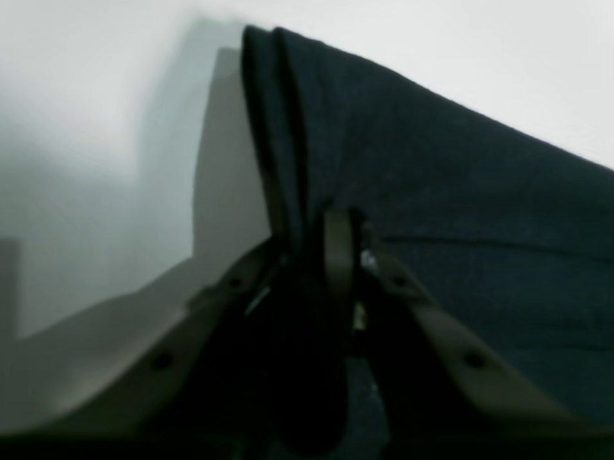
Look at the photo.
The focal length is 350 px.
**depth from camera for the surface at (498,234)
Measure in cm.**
14.0 cm

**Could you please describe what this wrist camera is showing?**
A piece of dark, nearly black fabric with visible creases or seams lies on a pale, plain surface. The dark gripper reaches in from the bottom of the view, close to the fabric, and soft shadows fall across the left side.

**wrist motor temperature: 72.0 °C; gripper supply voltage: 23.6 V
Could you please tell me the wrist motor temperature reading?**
72.0 °C

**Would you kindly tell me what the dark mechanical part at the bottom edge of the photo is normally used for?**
Grasping and holding objects

